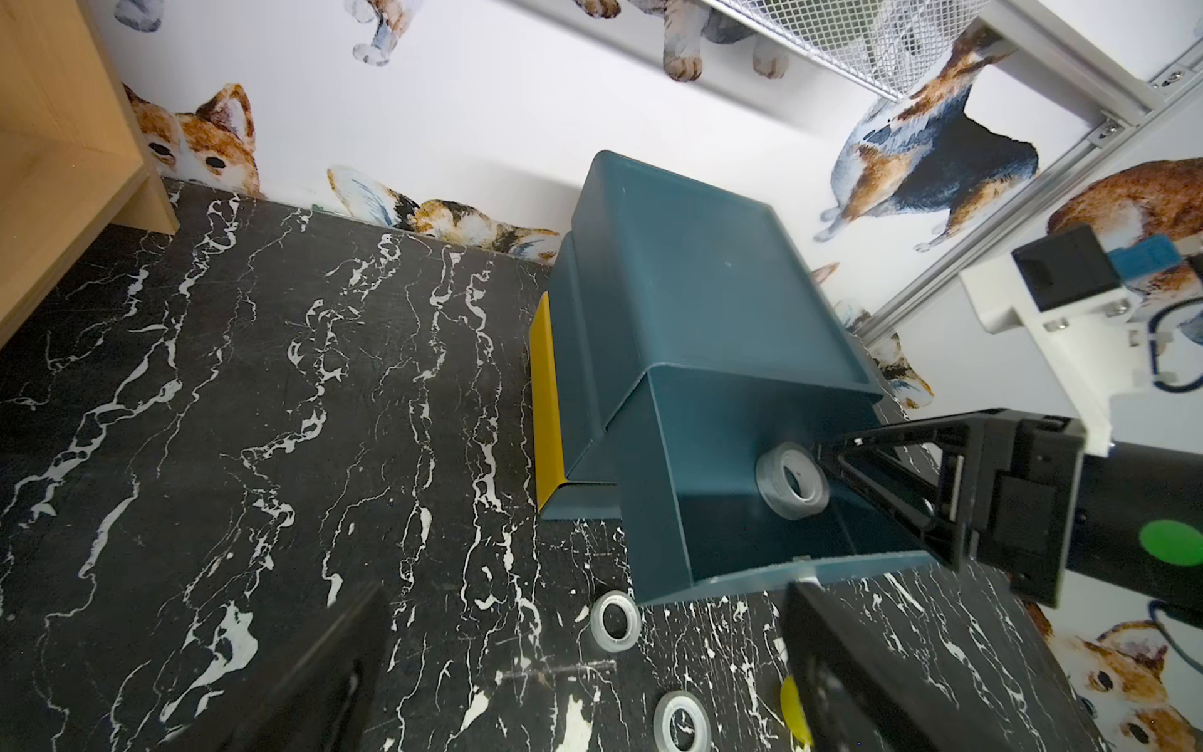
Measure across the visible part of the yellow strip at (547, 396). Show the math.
Physical size ≈ 19.2 cm
Edges: (543, 294), (552, 494)
Size in the image = √((552 - 543)² + (494 - 294)²) = 200 px
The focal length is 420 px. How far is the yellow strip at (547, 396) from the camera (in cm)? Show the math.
Depth = focal length · physical size / size in the image = 420 · 19.2 / 200 = 40.3 cm
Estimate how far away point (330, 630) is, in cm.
7.7
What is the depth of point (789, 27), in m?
0.325
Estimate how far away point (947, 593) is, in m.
0.515
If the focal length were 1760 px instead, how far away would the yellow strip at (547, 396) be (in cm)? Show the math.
Depth = focal length · physical size / size in the image = 1760 · 19.2 / 200 = 169.0 cm
